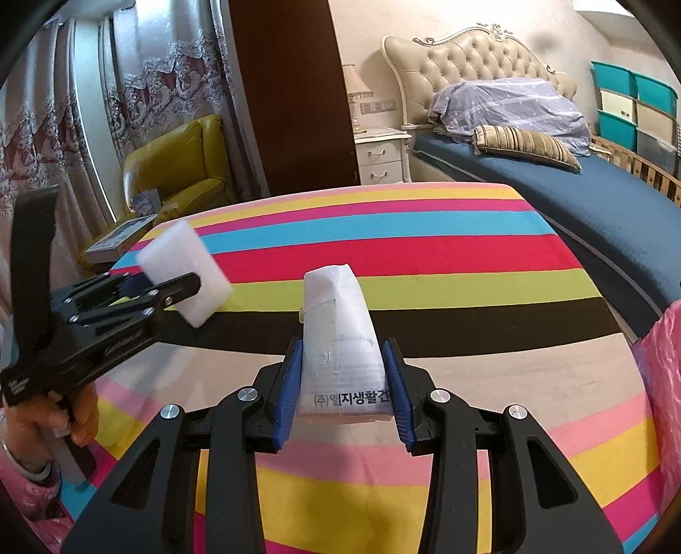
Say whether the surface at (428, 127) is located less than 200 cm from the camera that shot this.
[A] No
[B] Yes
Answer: B
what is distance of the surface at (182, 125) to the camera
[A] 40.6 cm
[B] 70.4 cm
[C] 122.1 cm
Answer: C
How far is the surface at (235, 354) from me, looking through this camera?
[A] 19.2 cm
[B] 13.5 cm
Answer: A
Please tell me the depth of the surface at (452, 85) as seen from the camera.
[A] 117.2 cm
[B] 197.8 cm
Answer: A
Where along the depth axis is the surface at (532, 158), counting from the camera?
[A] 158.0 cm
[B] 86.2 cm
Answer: B
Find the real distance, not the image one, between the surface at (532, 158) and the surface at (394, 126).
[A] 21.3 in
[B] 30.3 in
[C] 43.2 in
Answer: C
